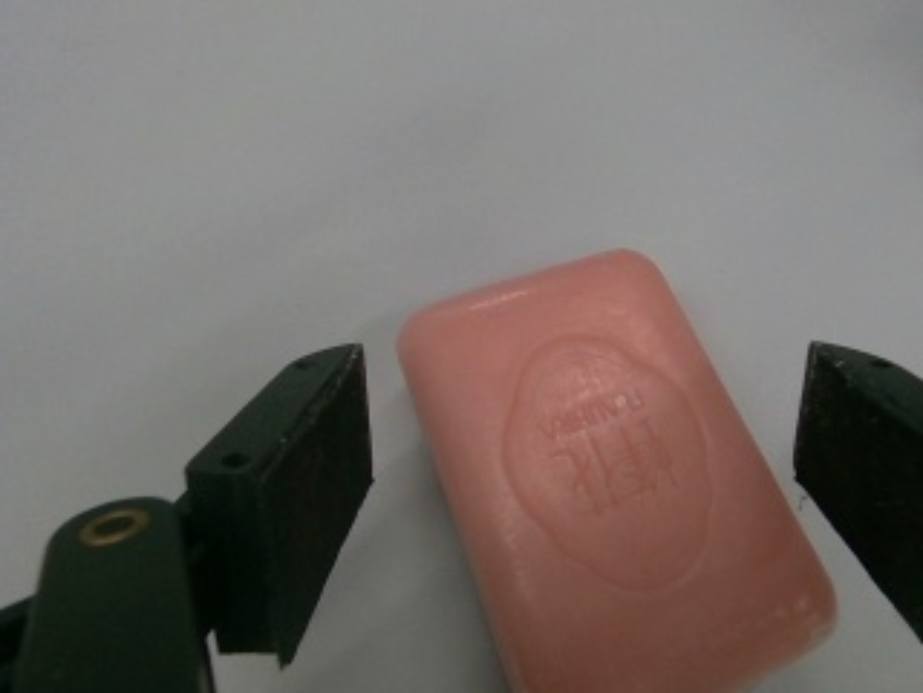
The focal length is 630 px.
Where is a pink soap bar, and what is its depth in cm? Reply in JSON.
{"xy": [653, 581], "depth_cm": 9.4}
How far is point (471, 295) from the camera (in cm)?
11.6
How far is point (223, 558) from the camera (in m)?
0.066
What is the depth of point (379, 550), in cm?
12.0
